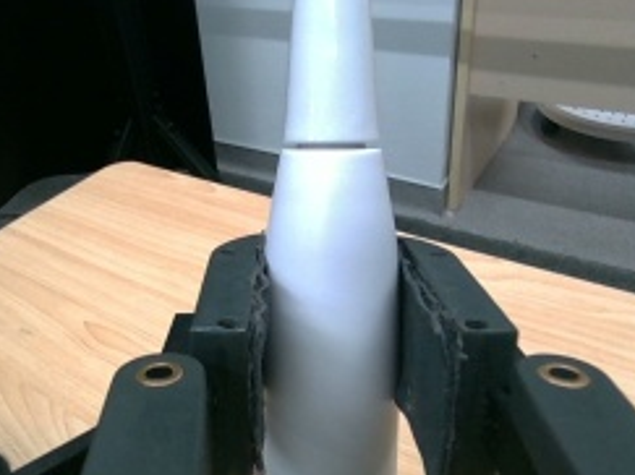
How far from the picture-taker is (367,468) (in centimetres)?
9.6

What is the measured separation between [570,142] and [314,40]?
1.84m

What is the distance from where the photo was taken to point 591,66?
3.814ft

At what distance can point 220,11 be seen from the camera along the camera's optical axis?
1.49 metres

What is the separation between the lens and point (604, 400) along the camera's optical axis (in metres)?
0.07

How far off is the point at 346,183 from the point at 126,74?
54.65 inches

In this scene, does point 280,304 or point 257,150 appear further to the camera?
point 257,150

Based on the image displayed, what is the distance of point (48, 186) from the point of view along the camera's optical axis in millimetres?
1450

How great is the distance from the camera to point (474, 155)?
1528mm

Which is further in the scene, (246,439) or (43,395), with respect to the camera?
(43,395)

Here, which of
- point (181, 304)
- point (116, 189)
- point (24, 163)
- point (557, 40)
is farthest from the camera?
point (24, 163)

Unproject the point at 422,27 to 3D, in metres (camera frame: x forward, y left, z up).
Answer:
(1.277, -0.228, 0.464)

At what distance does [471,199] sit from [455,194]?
80 mm

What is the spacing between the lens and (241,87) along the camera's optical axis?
1592 millimetres

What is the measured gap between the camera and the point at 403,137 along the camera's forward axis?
1.44 m

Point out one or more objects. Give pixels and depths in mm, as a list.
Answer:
- electric toothbrush [327, 259]: 89 mm

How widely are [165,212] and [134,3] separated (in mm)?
1006

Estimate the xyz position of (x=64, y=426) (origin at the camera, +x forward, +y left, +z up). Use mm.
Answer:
(293, 136, -102)
